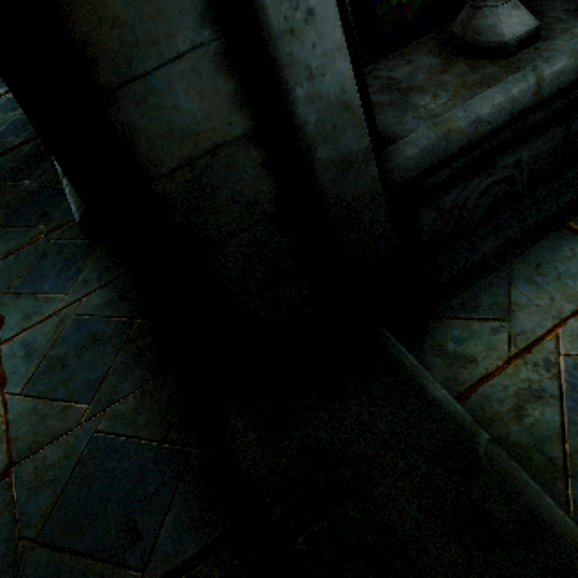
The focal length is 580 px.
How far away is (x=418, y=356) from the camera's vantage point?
2.76 meters

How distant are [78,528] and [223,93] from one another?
6.30 feet

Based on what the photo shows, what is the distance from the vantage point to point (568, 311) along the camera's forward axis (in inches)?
106

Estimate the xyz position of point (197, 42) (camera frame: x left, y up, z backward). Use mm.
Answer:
(281, 760, -1680)

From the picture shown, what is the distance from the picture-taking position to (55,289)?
3843 mm

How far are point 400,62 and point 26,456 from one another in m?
2.68

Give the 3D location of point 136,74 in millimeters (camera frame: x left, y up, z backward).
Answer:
(459, 646, -1654)

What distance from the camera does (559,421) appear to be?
7.79 feet

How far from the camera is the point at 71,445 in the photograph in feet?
9.48

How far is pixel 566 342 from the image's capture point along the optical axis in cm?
259

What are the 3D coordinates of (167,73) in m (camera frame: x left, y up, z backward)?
(0.38, 0.67, -1.69)

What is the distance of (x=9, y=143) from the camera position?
5764mm

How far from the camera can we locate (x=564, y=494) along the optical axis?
2202 millimetres

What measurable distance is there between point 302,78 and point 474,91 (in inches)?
37.3

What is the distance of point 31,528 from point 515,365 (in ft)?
7.24

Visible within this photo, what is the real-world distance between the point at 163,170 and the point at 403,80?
1352 millimetres

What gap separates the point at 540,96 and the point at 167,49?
5.47ft

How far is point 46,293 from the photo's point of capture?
3846 millimetres
